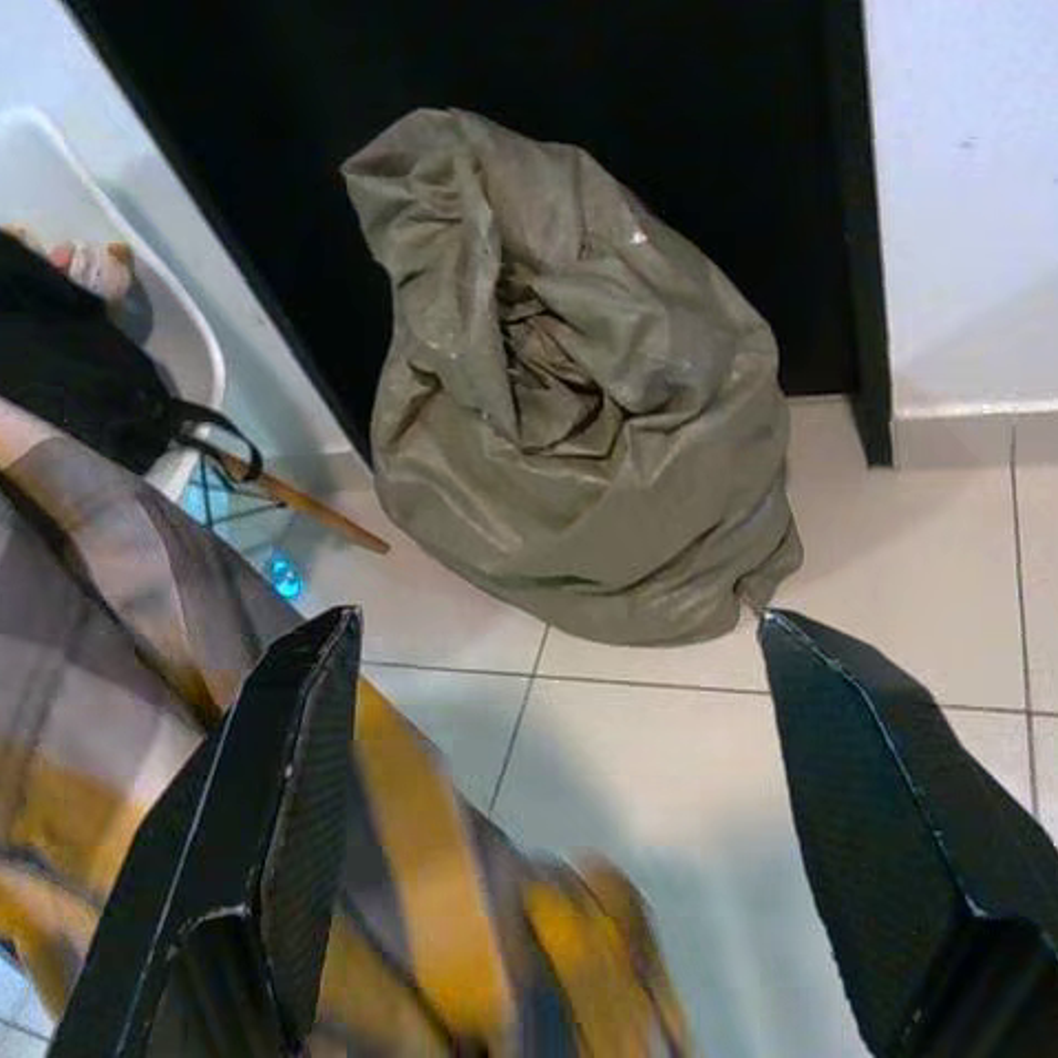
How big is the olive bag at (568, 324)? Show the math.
Real size ≈ 58.7 cm
Edge pixels: (551, 145), (600, 642)
Size in pixels = sqrt((600 - 551)^2 + (642 - 145)^2) = 499 px
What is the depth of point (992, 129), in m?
0.82
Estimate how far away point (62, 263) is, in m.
1.02
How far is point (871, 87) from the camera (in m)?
0.83
